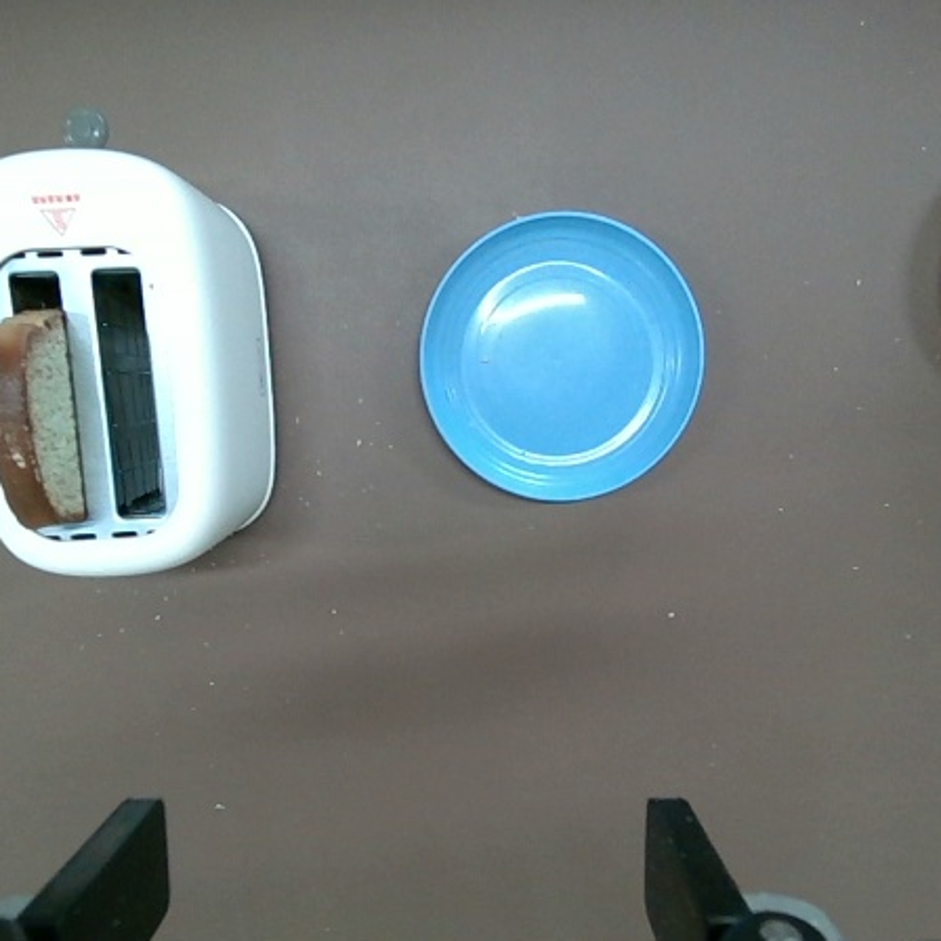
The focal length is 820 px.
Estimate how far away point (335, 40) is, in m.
0.55
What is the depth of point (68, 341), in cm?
42.2
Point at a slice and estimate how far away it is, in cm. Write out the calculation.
Location: (26, 358)
Edges: (19, 314), (42, 525)
Size in the image = √((42 − 19)² + (525 − 314)²) = 212 px
Real size ≈ 10.0 cm
Distance from the camera = focal length × real size / size in the image = 820 × 10.0 / 212 = 38.7 cm
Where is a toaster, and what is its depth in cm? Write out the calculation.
Location: (91, 236)
Edges: (99, 150), (99, 574)
Size in the image = 574 − 150 = 424 px
Real size ≈ 21.8 cm
Distance from the camera = focal length × real size / size in the image = 820 × 21.8 / 424 = 42.2 cm
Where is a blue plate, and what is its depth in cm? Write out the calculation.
Location: (563, 351)
Edges: (561, 213), (561, 500)
Size in the image = 500 − 213 = 287 px
Real size ≈ 19.8 cm
Distance from the camera = focal length × real size / size in the image = 820 × 19.8 / 287 = 56.6 cm
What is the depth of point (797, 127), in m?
0.57
